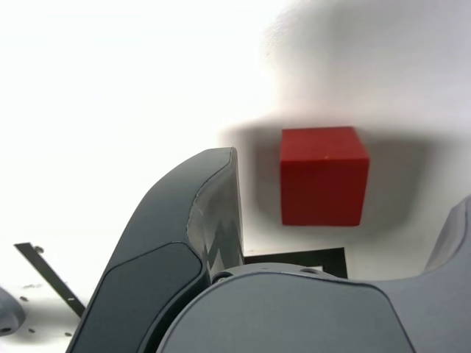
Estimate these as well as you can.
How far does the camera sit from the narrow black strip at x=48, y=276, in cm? approx. 28.5 cm
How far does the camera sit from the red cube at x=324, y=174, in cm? approx. 13.0 cm
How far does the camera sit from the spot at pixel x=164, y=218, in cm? approx. 8.3 cm
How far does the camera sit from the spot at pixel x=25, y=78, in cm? approx. 17.5 cm
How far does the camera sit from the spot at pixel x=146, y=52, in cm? approx. 15.6 cm
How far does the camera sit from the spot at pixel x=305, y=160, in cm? approx. 12.9 cm
